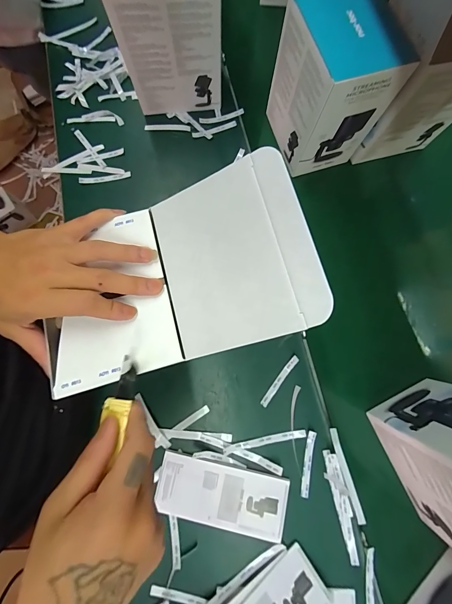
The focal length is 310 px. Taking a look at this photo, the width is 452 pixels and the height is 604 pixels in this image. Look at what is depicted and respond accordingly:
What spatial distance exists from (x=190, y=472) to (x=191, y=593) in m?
0.14

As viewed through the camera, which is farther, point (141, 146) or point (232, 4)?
point (232, 4)

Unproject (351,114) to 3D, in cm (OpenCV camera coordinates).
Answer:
(17.4, -26.3, 38.2)

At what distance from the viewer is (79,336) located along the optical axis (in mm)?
286

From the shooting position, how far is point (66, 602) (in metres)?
0.22

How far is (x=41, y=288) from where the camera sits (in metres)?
0.25

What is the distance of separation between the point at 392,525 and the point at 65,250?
660 mm

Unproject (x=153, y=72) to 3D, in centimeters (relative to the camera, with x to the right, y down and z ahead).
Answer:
(-11.7, -37.4, 43.5)

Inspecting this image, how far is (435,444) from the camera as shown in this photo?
14.63 inches

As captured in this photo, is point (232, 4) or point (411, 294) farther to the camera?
point (411, 294)

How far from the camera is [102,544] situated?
0.22 m

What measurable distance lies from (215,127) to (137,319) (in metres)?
0.43

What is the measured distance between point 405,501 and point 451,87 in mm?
643

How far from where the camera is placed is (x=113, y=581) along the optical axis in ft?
0.76

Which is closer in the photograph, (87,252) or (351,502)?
(87,252)

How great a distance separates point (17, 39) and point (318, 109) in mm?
671

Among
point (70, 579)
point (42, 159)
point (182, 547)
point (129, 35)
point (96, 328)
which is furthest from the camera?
point (42, 159)

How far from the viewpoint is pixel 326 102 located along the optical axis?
351 mm

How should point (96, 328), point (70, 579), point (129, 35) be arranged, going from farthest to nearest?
point (129, 35)
point (96, 328)
point (70, 579)

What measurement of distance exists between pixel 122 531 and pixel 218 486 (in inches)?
12.01

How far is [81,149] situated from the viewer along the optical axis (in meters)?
0.53

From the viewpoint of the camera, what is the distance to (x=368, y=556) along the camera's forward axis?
0.50m

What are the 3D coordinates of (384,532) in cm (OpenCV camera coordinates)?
(26.2, 35.8, 60.5)
